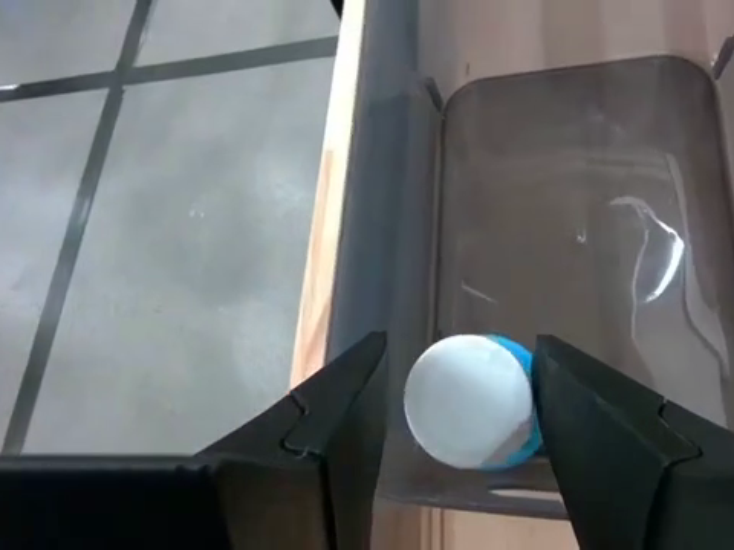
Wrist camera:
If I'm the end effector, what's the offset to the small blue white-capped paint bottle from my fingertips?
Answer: 0.1in right, then 0.2in down, then 0.3in back
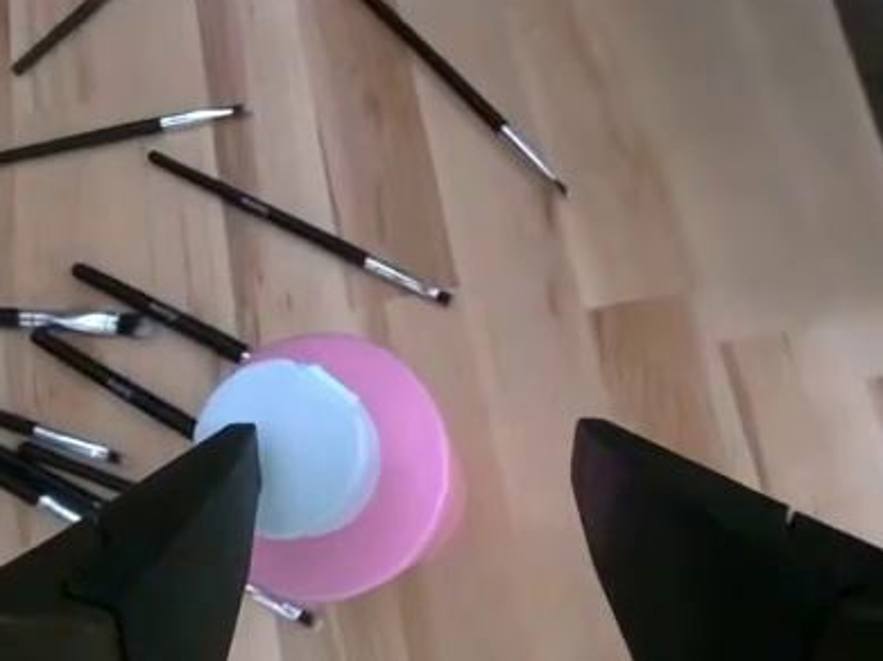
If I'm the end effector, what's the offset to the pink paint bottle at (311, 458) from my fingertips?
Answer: 0.7in left, then 0.2in down, then 0.2in forward
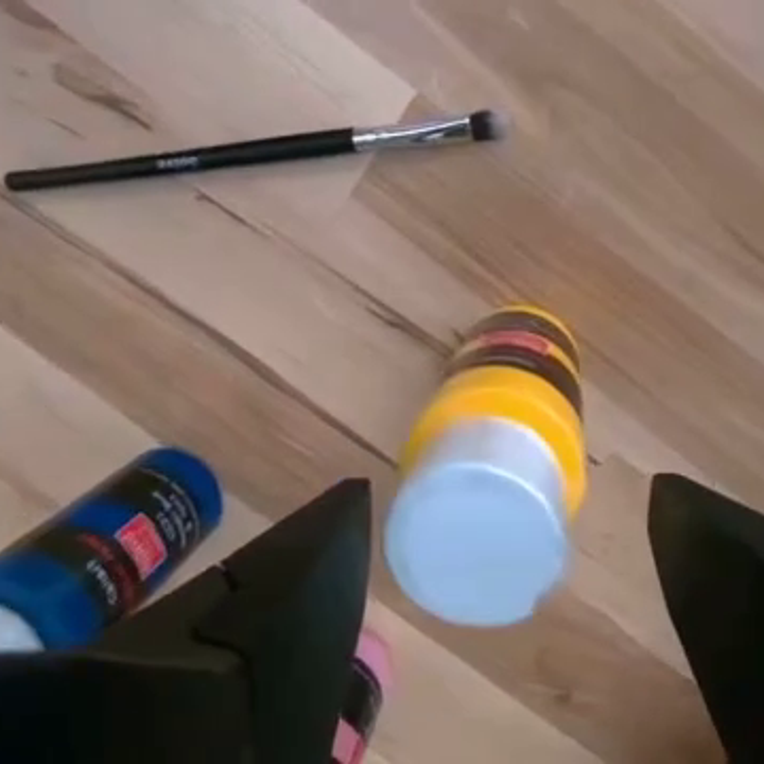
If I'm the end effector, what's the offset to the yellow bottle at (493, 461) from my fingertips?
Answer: 0.2in left, then 0.4in up, then 0.3in back
